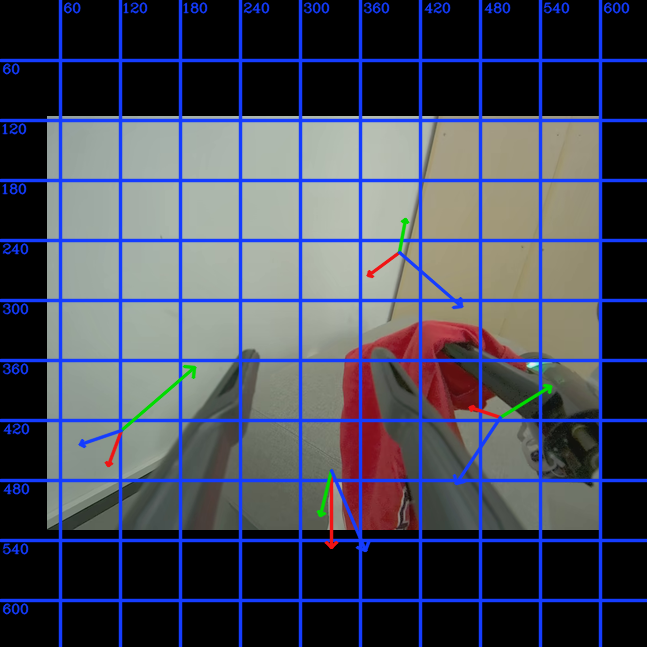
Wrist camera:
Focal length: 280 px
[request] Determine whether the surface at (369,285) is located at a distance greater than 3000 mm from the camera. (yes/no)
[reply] no
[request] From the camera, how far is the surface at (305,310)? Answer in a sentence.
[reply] From the look of it, the surface at (305,310) is 1053 mm from the camera.
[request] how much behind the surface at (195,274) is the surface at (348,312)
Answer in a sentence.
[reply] The range offset of the surface at (348,312) beyond the surface at (195,274) is 722 mm.
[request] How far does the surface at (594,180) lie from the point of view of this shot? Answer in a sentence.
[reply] The camera is separated from the surface at (594,180) by 1167 mm.
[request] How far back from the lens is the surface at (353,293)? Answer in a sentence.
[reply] The distance from the camera to the surface at (353,293) is 1345 mm.
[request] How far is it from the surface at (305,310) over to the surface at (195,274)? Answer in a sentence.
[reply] Taking depth into account, the surface at (305,310) and the surface at (195,274) are 481 mm apart.
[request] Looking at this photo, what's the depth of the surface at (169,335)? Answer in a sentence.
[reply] From where the picture was taken, the surface at (169,335) is about 616 mm away.
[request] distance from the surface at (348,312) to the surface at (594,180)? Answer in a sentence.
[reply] Between the surface at (348,312) and the surface at (594,180), the distance is 1146 mm.
